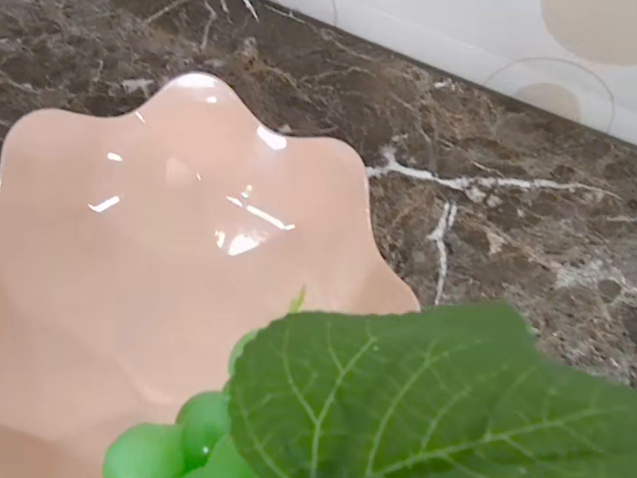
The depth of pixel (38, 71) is 427 mm.
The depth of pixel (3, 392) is 327 mm.
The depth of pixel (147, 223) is 395 mm.
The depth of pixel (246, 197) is 396 mm.
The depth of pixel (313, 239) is 388 mm.
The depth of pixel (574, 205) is 452 mm.
